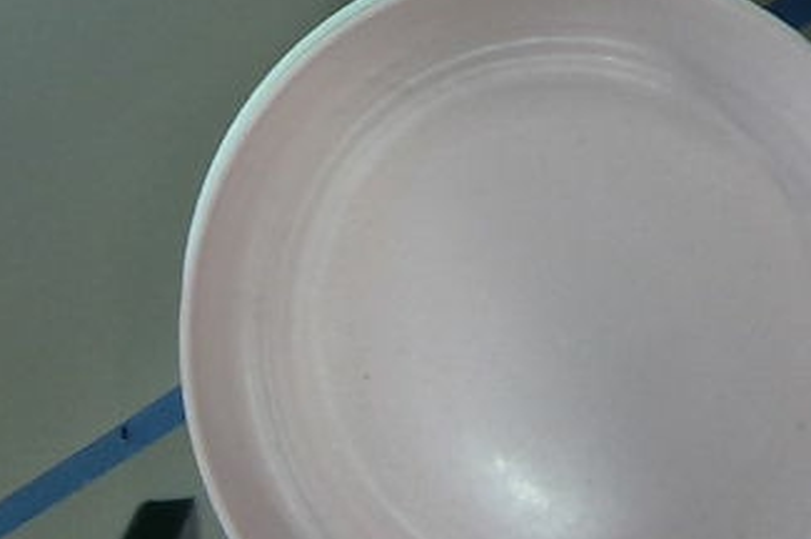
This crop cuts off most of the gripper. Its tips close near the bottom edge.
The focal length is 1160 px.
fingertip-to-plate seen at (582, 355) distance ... 16 centimetres
